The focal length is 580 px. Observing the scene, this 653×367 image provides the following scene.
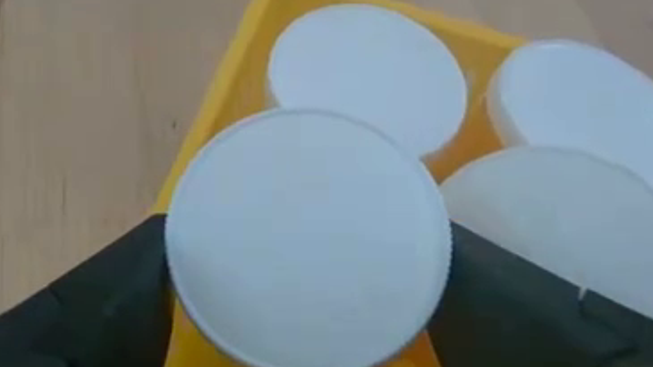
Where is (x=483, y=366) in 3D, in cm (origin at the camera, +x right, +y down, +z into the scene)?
(2.1, 2.5, 8.6)

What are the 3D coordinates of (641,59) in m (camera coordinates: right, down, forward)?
(0.127, -0.051, 0.253)

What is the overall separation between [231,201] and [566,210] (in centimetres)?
7.5

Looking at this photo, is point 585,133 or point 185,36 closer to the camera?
point 585,133

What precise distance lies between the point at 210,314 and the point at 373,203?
3.5 cm

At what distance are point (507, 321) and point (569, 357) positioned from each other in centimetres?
1.2

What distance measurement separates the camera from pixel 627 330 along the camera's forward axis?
2.77 inches

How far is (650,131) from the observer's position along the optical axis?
144 mm

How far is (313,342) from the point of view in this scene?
3.93 inches

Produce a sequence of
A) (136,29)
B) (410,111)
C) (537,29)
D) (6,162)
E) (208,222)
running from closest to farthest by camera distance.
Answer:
(208,222)
(410,111)
(6,162)
(136,29)
(537,29)

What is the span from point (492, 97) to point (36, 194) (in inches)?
5.36

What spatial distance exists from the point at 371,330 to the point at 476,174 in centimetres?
5.5

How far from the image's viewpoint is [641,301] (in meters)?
0.121

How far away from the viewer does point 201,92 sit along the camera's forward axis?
202mm

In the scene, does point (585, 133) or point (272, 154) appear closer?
point (272, 154)

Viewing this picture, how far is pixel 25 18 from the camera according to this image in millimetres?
203

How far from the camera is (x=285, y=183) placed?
0.107 m

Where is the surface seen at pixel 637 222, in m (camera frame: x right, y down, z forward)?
(0.063, 0.008, 0.130)

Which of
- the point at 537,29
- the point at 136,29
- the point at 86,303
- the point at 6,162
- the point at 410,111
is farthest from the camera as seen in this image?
the point at 537,29

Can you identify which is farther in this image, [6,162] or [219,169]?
[6,162]

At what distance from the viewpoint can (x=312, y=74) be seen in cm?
14.0

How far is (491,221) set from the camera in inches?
5.33

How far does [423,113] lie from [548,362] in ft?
0.252
